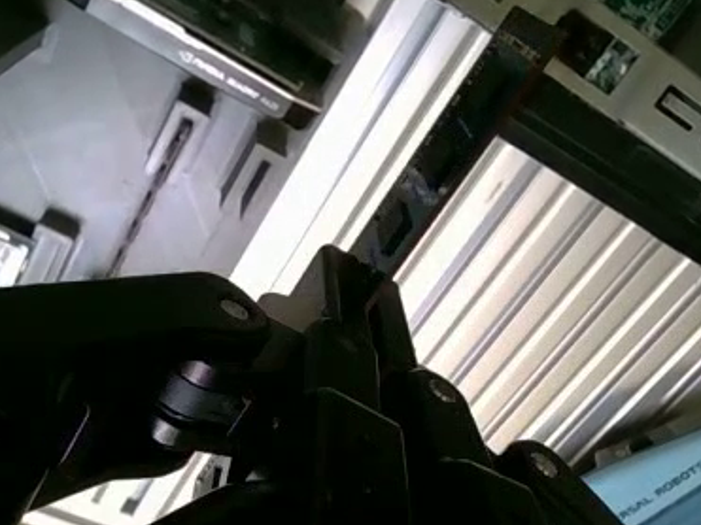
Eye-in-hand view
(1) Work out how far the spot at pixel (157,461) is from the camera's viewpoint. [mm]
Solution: 100 mm
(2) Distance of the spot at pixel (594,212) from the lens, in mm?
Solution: 369 mm
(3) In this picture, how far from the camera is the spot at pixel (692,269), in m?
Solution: 0.390 m
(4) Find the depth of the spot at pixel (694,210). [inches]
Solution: 8.0 in
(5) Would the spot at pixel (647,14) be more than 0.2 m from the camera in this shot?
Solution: Yes
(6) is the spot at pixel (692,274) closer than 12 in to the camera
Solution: No
